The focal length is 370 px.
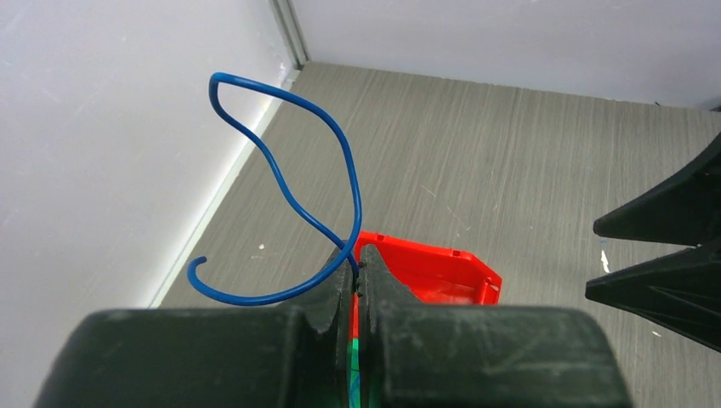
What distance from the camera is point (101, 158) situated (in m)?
0.428

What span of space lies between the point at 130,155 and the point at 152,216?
0.304ft

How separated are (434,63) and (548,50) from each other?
0.600 ft

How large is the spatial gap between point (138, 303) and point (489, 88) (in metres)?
0.641

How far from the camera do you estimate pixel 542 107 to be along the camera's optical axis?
0.588 m

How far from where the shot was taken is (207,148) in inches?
22.87

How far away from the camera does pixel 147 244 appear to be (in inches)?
20.15

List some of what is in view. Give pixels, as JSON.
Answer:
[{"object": "blue cable", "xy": [293, 201]}]

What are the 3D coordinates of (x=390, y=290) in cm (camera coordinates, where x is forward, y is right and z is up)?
(9.3, 0.8, -2.1)

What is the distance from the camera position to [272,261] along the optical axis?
1.727 ft

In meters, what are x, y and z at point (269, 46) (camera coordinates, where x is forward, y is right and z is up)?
(0.671, -0.165, 0.293)

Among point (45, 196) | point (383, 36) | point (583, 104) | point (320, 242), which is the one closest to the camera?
point (45, 196)

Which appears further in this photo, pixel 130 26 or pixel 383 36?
pixel 383 36

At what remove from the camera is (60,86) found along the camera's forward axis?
0.374 m

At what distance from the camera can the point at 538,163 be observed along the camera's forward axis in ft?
1.765

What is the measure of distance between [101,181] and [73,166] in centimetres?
3.7

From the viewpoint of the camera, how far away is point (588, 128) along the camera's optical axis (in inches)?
21.81

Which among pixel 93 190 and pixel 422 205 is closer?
pixel 93 190
